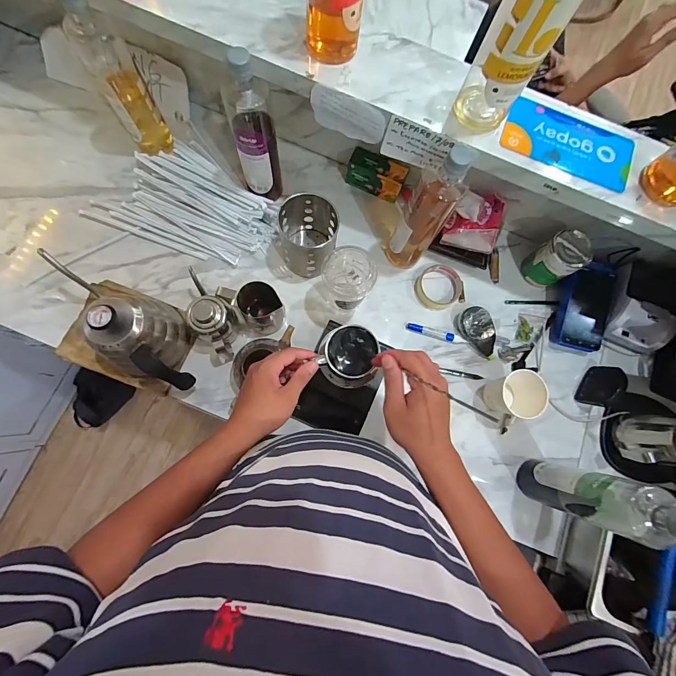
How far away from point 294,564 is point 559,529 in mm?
584

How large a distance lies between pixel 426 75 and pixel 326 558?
1.902ft

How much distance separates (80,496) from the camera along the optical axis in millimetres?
1303

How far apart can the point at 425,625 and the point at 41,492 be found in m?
1.643

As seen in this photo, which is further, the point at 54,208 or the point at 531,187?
the point at 54,208

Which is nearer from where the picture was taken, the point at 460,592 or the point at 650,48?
the point at 460,592

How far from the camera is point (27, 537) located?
1227 millimetres

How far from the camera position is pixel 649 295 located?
2.158ft

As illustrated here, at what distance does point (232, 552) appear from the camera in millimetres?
222

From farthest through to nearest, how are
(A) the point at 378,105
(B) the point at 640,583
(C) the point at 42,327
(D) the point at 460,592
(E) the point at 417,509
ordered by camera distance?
1. (C) the point at 42,327
2. (B) the point at 640,583
3. (A) the point at 378,105
4. (E) the point at 417,509
5. (D) the point at 460,592

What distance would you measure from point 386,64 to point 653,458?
706 millimetres

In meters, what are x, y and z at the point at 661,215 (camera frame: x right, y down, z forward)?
(0.433, -0.164, 0.456)

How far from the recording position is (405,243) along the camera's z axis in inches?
23.47

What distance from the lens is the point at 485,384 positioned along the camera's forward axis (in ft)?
2.113

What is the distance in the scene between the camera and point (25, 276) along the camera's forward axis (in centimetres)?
62.4

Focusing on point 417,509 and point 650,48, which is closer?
point 417,509

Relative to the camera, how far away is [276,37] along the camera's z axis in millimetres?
462

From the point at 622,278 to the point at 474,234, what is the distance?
0.288 m

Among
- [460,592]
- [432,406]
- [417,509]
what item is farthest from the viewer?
[432,406]

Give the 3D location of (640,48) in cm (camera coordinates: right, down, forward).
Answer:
(58.2, -55.8, 65.6)

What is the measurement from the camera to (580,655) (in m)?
0.288

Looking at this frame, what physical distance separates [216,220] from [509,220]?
0.581 metres

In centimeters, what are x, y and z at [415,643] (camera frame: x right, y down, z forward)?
(4.2, 16.7, 18.6)
